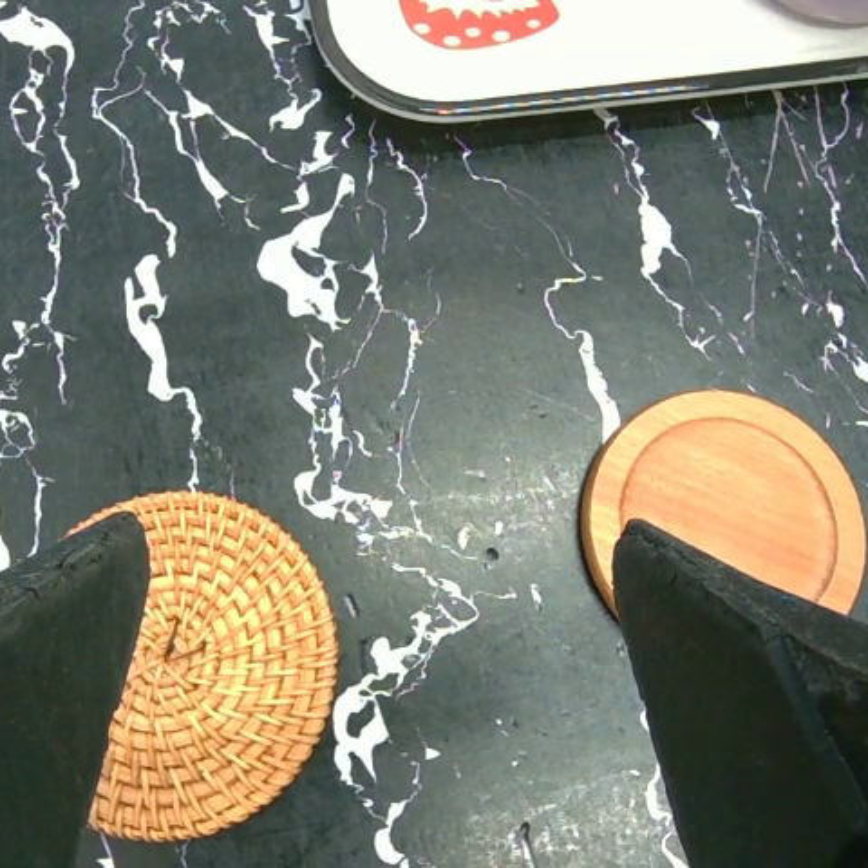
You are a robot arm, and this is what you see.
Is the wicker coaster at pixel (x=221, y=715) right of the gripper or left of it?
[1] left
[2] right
[1] left

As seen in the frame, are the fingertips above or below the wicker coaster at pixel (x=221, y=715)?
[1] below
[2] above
[2] above

